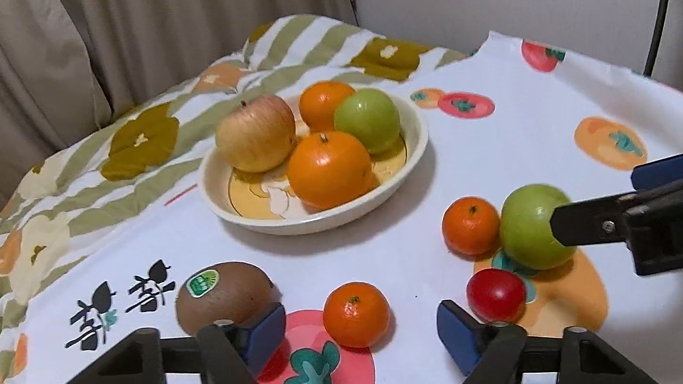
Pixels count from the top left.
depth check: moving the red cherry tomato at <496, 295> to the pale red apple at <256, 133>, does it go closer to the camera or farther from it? Farther.
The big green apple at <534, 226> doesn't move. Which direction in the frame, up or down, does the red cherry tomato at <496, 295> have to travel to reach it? Up.
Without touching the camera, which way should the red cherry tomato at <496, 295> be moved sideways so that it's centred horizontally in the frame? Left.
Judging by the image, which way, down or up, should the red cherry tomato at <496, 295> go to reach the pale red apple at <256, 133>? Up.
